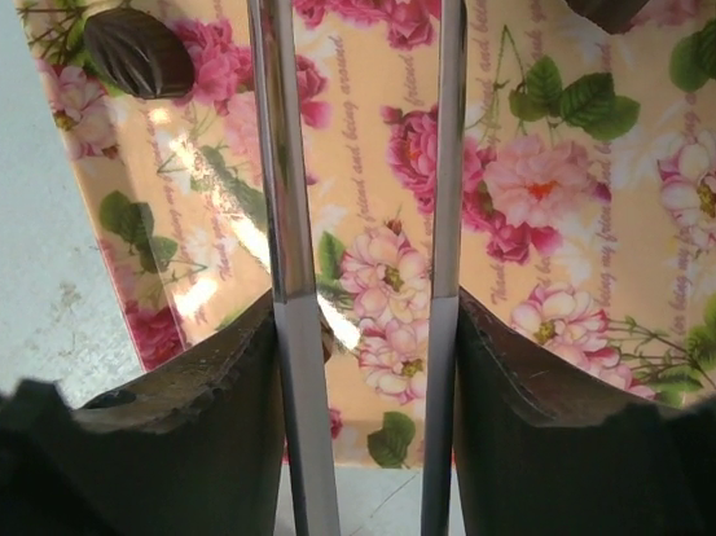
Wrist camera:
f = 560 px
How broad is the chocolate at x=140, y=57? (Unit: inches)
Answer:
Looks like 1.0 inches.
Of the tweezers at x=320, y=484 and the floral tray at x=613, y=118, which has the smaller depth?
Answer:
Closer: the tweezers
